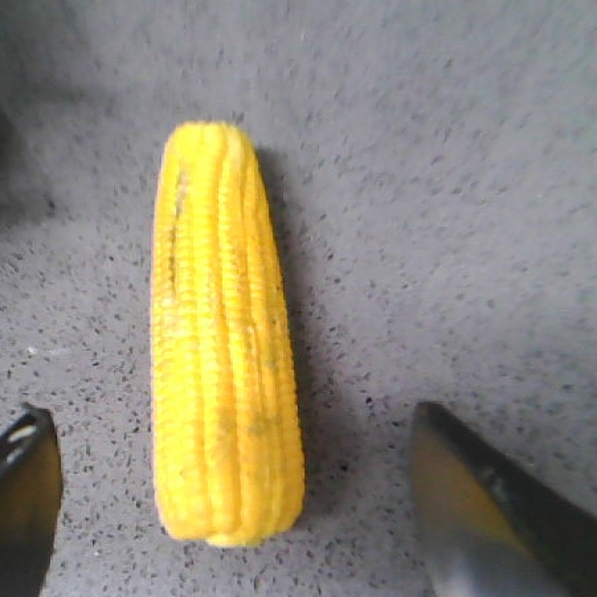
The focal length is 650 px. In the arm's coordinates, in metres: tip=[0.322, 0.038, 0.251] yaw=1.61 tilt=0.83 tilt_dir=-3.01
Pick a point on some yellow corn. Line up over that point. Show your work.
Yellow corn: at (228, 450)
Where the gripper would land: (267, 510)
Error right in the image ≈ -0.010 m
Error up in the image ≈ 0.016 m
Image right, in the arm's axes = (cos(yaw), sin(yaw)) = (cos(1.61), sin(1.61)) = (-0.039, 0.999)
Image up, in the arm's axes = (-sin(yaw), cos(yaw)) = (-0.999, -0.039)
Move = error right * image right + error up * image up = -0.010 * (-0.039, 0.999) + 0.016 * (-0.999, -0.039) = (-0.016, -0.011) m
New position = tip + move = (0.322, 0.038) + (-0.016, -0.011) = (0.306, 0.027) m
Length of the move = sqrt((-0.016)^2 + (-0.011)^2) = 0.019 m
Lined up to begin with (within 0.02 m)? 0.019 < 0.02, so yes
